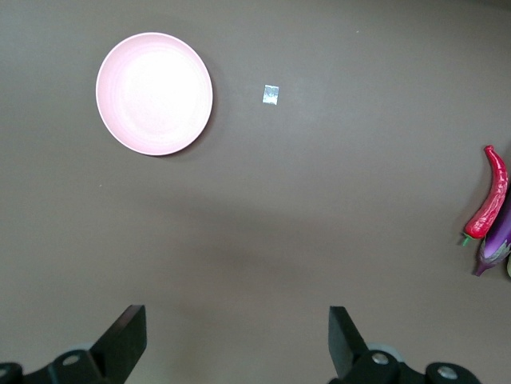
Operator: For a two-finger grasp, how wide is the pink plate at (154, 94)?
(A) 10.4 cm (B) 19.9 cm
Robot: (B) 19.9 cm
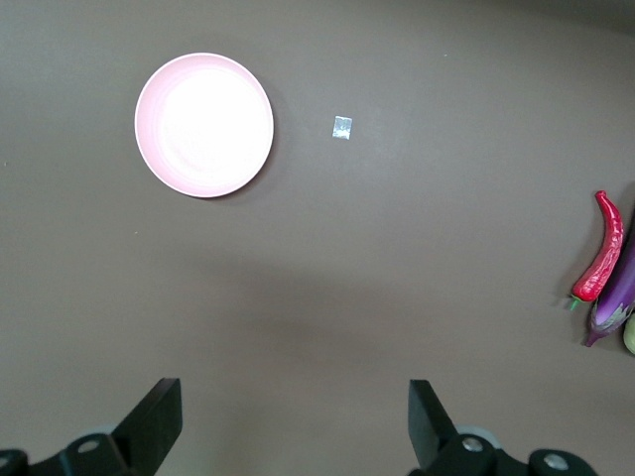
Operator: For a two-finger grasp, how wide is the empty pink plate at (204, 125)?
(A) 19.9 cm (B) 29.6 cm
Robot: (A) 19.9 cm
